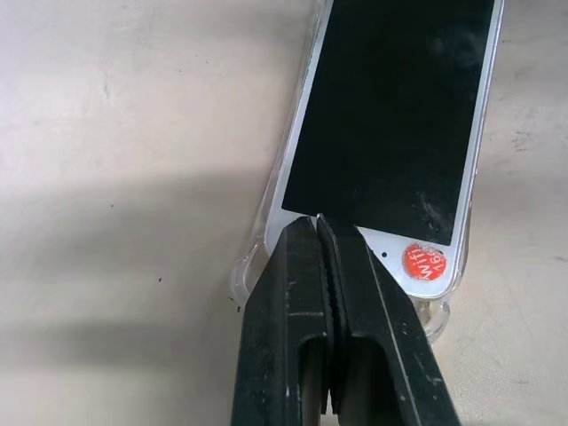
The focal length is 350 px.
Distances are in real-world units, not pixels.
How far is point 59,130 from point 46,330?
6.9cm

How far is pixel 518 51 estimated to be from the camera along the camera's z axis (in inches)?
4.57

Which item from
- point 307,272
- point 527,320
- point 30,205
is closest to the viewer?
point 307,272

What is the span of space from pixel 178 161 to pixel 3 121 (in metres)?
0.073

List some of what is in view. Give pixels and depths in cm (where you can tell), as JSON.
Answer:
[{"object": "clear plastic phone case", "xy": [250, 265]}, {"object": "white smartphone", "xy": [390, 134], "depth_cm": 10.3}, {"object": "orange sticker", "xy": [426, 262], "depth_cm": 9.5}]

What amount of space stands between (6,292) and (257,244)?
8.2cm

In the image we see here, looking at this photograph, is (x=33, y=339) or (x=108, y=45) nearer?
(x=33, y=339)

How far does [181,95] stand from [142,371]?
0.090 m

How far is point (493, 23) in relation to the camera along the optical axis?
0.356 ft

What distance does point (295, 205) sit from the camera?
3.99 inches

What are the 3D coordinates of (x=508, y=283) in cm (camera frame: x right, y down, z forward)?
(6.4, 2.0, 9.8)

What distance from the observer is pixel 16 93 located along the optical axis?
132 mm

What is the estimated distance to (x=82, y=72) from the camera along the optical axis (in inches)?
5.17

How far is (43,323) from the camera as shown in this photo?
0.345 ft

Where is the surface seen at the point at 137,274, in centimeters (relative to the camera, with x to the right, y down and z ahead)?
(-4.5, 1.8, 10.6)

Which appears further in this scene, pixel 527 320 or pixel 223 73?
pixel 223 73

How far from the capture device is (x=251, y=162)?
0.373ft

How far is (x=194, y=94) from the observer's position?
0.404 ft
